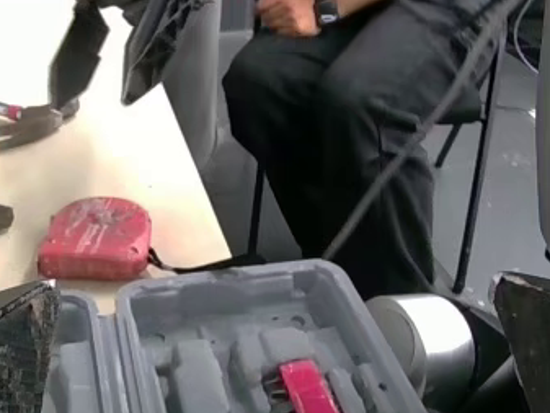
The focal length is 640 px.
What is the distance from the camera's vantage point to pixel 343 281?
1.073 feet

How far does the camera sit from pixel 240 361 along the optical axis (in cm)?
28.2

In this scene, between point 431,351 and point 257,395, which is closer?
point 257,395

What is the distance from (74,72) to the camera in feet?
1.28

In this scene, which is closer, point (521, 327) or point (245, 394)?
point (521, 327)

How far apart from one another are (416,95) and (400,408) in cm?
72.4

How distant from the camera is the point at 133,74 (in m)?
0.34

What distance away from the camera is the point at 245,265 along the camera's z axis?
0.35m

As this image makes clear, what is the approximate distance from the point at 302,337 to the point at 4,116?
0.934 feet

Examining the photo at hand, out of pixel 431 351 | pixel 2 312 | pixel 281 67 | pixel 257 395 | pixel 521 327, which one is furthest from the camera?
pixel 281 67

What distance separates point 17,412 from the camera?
0.260 feet

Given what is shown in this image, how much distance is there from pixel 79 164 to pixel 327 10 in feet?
2.16

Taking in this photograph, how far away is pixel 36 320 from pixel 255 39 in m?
0.94

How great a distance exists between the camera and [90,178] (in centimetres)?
40.9

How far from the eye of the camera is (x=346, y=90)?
3.012ft

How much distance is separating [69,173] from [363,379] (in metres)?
0.23

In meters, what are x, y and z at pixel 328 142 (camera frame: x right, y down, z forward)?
(0.075, -0.088, 0.929)

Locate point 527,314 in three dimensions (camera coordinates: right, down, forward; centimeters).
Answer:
(3.7, 1.6, 9.7)

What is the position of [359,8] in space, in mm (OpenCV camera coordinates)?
(126, -295, 1004)

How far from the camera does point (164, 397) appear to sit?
0.26 meters

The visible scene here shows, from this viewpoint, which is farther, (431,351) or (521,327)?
(431,351)

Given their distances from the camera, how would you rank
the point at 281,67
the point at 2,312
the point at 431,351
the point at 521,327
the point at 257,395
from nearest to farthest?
1. the point at 2,312
2. the point at 521,327
3. the point at 257,395
4. the point at 431,351
5. the point at 281,67

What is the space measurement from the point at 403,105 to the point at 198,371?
72.0 cm
